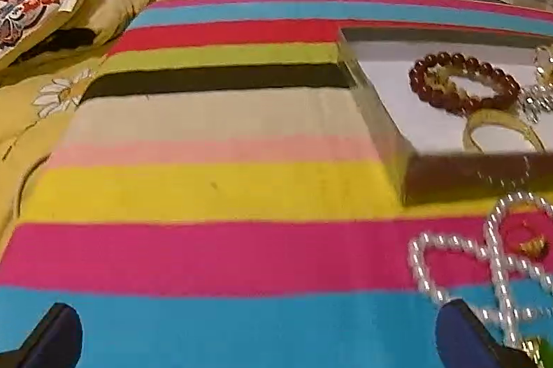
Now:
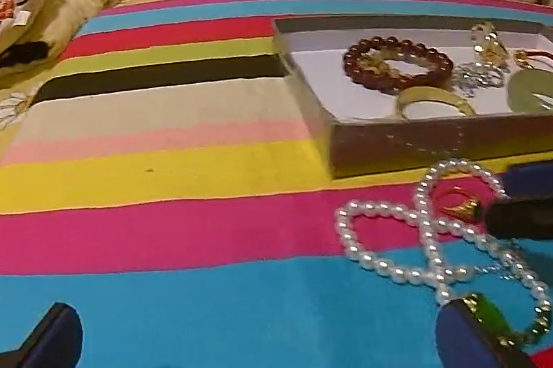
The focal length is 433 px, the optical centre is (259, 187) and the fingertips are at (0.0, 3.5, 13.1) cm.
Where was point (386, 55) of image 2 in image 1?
[450, 71]
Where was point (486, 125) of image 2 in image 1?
out of view
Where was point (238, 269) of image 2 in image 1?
[307, 302]
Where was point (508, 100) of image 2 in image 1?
out of view
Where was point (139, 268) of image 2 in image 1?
[205, 294]
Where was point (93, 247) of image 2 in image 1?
[155, 267]
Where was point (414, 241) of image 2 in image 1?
[485, 279]
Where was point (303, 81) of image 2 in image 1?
[375, 99]
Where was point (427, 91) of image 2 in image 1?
[493, 114]
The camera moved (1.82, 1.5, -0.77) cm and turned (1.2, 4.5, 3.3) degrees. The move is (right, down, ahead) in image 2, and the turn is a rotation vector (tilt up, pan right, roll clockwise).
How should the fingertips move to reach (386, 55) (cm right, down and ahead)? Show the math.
Same point in image 1: (450, 71)
Lens distortion: too large to triangulate
Estimated depth ≈ 32.9 cm
Right of the camera ≈ 10.2 cm
Down from the camera ≈ -10.7 cm
Offset = (right, down, depth) - fingertips = (10.2, -10.7, 32.9) - (0.0, 3.5, 13.1) = (10.2, -14.2, 19.8) cm
Is that point where the fingertips would close? no
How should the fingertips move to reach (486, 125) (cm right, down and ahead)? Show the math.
Same point in image 1: out of view, so can't triangulate
Estimated depth ≈ 21.4 cm
Right of the camera ≈ 12.5 cm
Down from the camera ≈ -3.4 cm
Offset = (right, down, depth) - fingertips = (12.5, -3.4, 21.4) - (0.0, 3.5, 13.1) = (12.5, -6.9, 8.3) cm
Is that point where the fingertips would close? no
